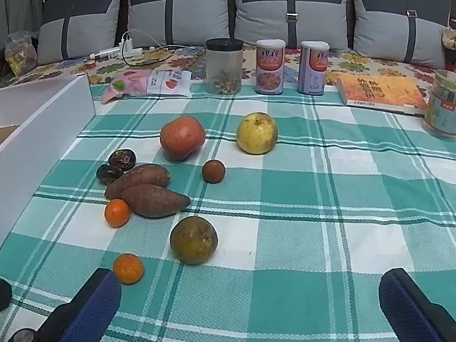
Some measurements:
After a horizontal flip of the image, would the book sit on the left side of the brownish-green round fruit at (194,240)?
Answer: yes
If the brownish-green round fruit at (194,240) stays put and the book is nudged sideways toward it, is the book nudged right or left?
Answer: left
